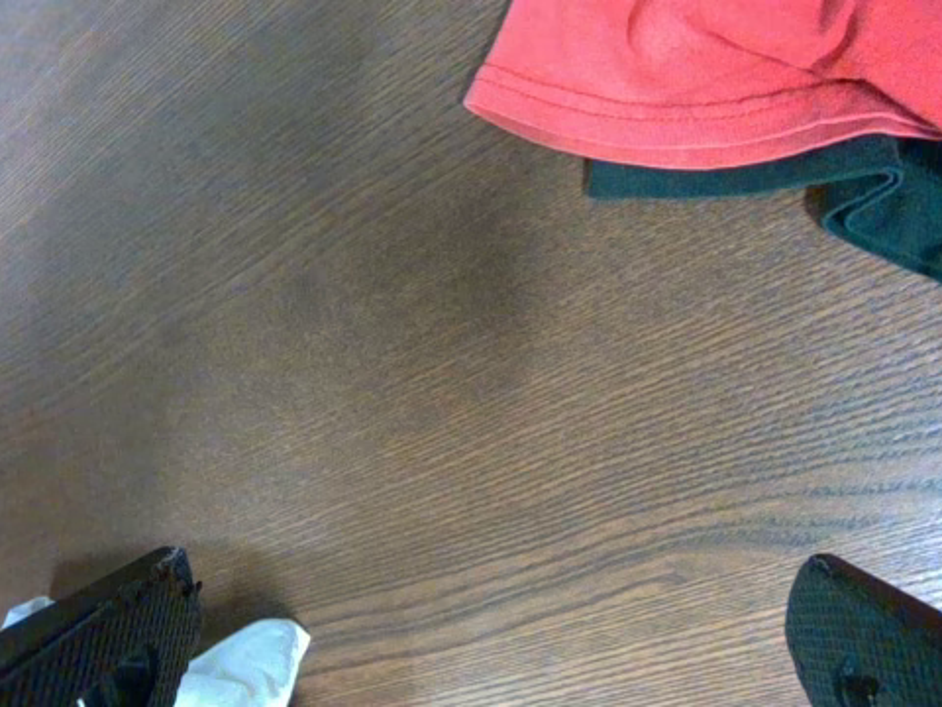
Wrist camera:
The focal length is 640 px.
Query: move needed by the fingertips to reach the red cloth at (691, 85), gripper frame
A. left: 64 mm; down: 64 mm; forward: 154 mm B. right: 64 mm; down: 64 mm; forward: 154 mm C. right: 64 mm; up: 64 mm; forward: 154 mm D. left: 64 mm; up: 64 mm; forward: 154 mm
Result: C.
Query: Which way is the dark green garment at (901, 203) from the gripper, left or right?
A. left B. right
Result: B.
Query: Advance the TCP 200 mm along its approach direction: would it remain short of the dark green garment?
A. Yes B. No
Result: B.
Query: Wrist camera view: which way, up or down, to aim the gripper at the dark green garment?
A. down B. up
Result: B.
